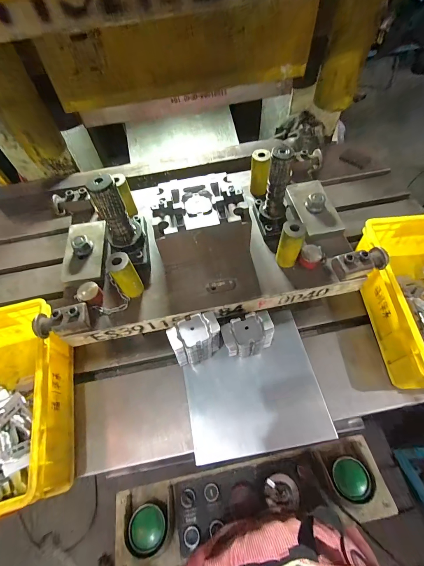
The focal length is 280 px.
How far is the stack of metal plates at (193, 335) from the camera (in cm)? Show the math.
Edges: (172, 349), (220, 327)
True span ≈ 10.4 cm
Span in pixels = √((220 - 172)² + (349 - 327)²) = 53 px
Distance from the camera = focal length × true span / span in pixels = 280 × 10.4 / 53 = 54.9 cm
